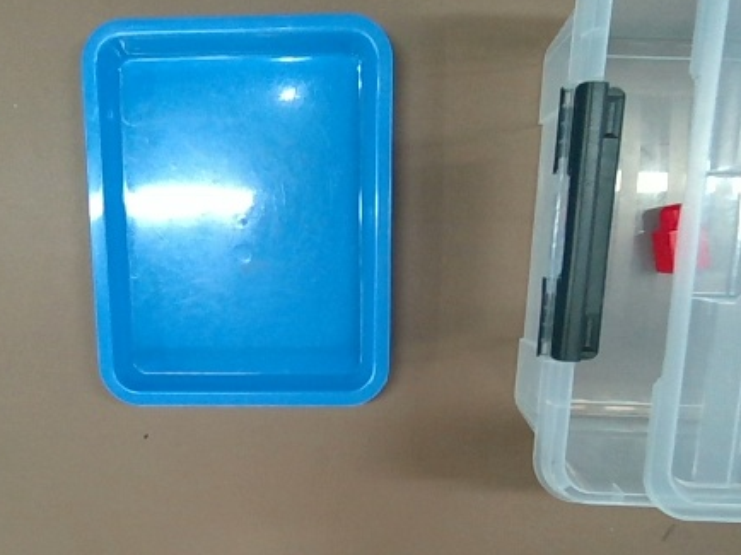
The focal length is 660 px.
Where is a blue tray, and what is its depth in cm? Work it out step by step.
Location: (239, 134)
Endpoints: (238, 19), (238, 403)
Size in the image = 403 - 19 = 384 px
True size ≈ 32.7 cm
Depth = focal length × true size / size in the image = 660 × 32.7 / 384 = 56.2 cm
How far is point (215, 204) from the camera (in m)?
0.602
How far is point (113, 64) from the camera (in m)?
0.568
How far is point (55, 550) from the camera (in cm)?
66.3
